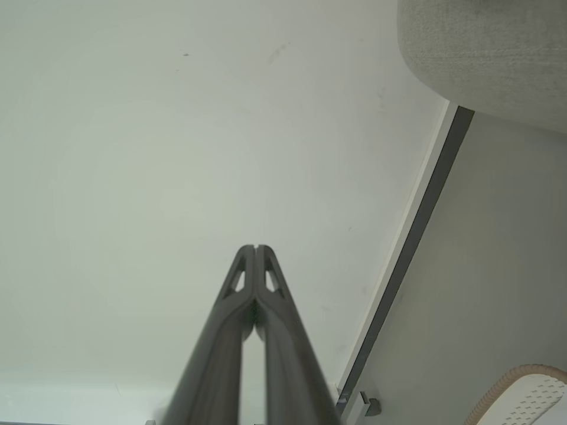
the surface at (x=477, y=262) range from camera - 61.1 centimetres.
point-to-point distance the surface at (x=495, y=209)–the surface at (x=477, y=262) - 11.2 centimetres.
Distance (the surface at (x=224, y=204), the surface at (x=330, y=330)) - 53.5 centimetres.
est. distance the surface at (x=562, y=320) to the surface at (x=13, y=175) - 101.5 centimetres.
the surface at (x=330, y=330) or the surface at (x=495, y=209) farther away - The surface at (x=330, y=330).
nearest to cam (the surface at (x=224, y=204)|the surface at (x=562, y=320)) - The surface at (x=562, y=320).
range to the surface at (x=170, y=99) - 54.7 centimetres.
